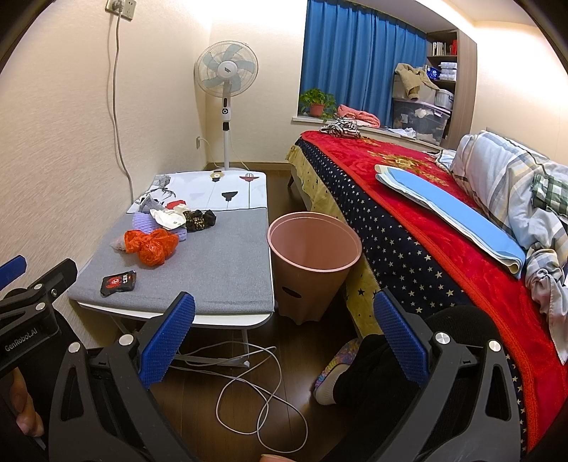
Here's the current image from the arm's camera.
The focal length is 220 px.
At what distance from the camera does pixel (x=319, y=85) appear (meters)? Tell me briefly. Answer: Estimated at 2.03 meters.
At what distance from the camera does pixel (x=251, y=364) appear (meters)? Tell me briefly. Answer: Estimated at 0.54 meters.
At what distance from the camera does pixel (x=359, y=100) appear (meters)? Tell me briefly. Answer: Estimated at 2.15 meters.
